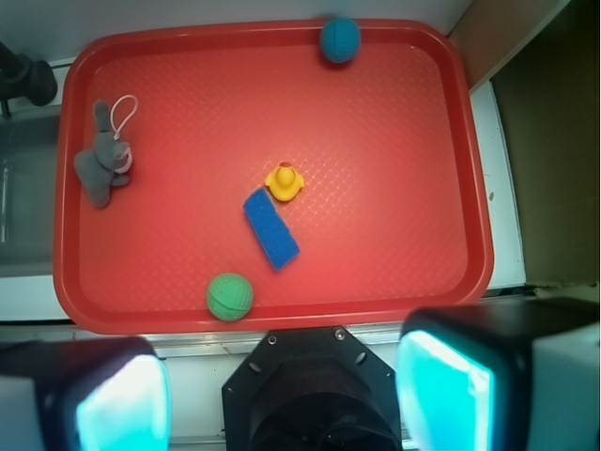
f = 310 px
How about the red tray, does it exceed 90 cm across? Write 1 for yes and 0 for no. 0
